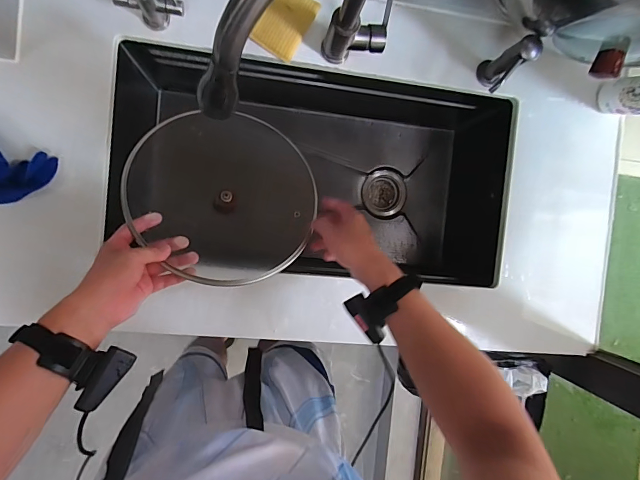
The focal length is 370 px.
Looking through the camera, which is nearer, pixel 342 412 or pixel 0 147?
pixel 0 147

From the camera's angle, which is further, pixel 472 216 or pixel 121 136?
pixel 472 216

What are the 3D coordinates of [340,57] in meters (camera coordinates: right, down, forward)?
(0.034, -0.309, 0.631)

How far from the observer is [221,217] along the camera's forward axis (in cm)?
79.6

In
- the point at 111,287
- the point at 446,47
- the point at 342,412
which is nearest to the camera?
the point at 111,287

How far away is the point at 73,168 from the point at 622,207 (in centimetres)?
233.7

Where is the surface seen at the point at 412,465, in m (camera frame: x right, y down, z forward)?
(0.338, 0.821, 1.360)

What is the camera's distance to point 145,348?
4.179 ft

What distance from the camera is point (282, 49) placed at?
61.4 centimetres

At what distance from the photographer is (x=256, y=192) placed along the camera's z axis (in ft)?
2.635

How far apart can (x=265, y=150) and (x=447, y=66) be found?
37.7cm

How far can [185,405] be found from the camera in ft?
1.989

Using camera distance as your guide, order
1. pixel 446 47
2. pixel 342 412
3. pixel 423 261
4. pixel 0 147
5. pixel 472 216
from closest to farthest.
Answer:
pixel 0 147, pixel 446 47, pixel 472 216, pixel 423 261, pixel 342 412

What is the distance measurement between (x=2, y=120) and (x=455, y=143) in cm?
84.4

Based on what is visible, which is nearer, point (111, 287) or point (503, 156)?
point (111, 287)

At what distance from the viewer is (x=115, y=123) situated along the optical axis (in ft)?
1.990

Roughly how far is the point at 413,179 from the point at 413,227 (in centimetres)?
11.6

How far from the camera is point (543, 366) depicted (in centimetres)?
74.4

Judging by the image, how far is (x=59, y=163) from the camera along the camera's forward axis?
0.579 m

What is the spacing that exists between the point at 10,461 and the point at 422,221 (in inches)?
31.75

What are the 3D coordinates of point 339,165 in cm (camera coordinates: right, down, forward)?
(4.6, -17.5, 87.1)

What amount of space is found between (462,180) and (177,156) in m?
0.608

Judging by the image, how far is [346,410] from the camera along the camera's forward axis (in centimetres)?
142.4
